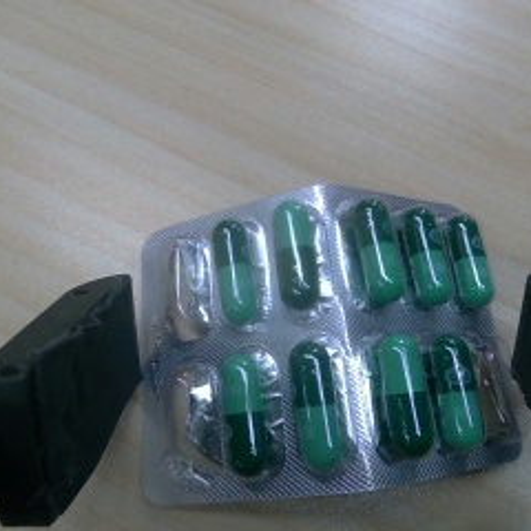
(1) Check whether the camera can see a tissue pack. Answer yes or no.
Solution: No.
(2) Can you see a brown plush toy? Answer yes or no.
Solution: No.
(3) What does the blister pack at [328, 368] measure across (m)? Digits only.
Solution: 0.070
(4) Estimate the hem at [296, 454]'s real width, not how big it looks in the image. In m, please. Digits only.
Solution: Not in this picture.
